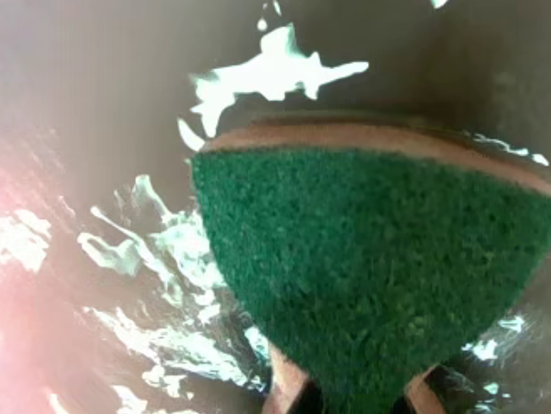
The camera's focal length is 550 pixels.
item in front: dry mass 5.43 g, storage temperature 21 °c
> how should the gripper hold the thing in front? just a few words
firmly, it's soft and squishes
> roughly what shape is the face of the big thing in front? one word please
triangular
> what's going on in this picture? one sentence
a green scouring sponge with an orangey-pink backing is held over a shiny grey surface with bright glare on it.
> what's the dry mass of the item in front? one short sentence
its dry mass is 5.43 g.
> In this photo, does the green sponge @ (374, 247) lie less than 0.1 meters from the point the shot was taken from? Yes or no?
Yes
